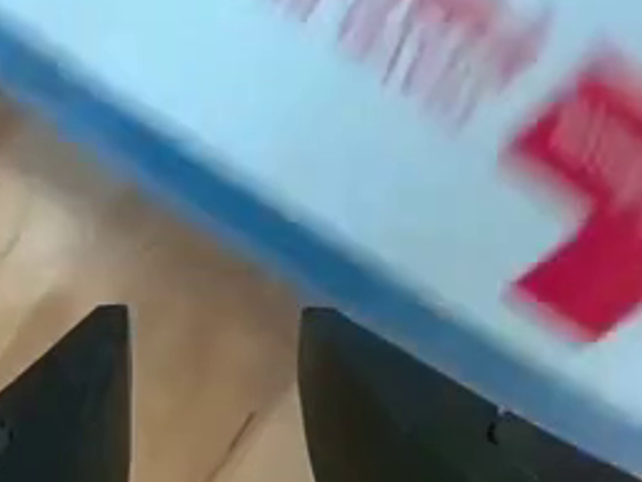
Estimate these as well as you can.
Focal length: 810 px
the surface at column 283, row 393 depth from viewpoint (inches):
6
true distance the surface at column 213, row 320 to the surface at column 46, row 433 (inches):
3
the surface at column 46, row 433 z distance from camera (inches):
3
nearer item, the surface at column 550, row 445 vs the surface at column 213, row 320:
surface at column 550, row 445
